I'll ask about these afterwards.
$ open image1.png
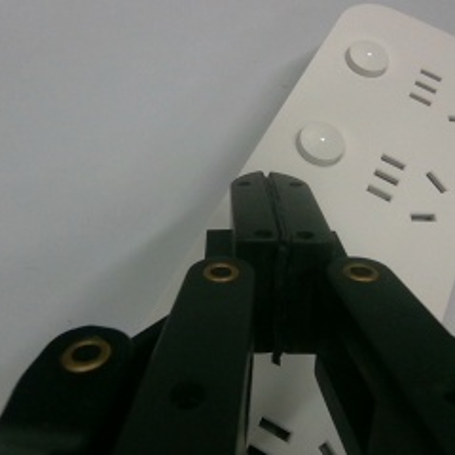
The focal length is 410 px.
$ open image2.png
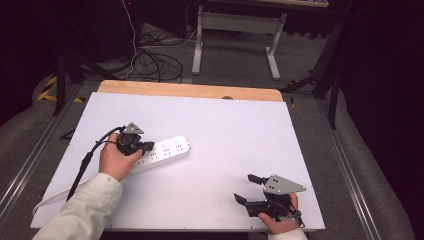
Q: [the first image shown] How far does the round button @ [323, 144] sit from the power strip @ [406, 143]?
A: Just about 1.1 inches.
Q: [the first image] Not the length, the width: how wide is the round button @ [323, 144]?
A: I'd say 0.6 inches.
